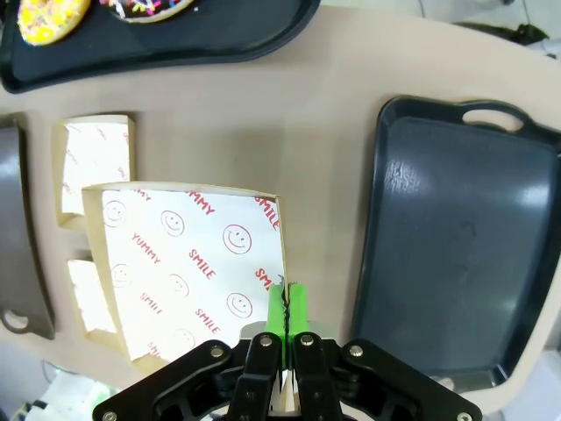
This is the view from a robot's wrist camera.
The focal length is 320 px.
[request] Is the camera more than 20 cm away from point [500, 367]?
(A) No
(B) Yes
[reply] B
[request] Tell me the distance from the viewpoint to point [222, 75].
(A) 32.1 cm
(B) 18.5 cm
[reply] A
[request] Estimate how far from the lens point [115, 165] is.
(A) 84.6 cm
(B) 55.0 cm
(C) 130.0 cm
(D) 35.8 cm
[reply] D
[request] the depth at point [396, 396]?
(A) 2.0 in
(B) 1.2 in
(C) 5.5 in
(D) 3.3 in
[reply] D
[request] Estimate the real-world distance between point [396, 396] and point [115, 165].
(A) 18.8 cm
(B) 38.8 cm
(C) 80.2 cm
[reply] B
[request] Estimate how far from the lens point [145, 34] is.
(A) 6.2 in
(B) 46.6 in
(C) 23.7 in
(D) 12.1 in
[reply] D
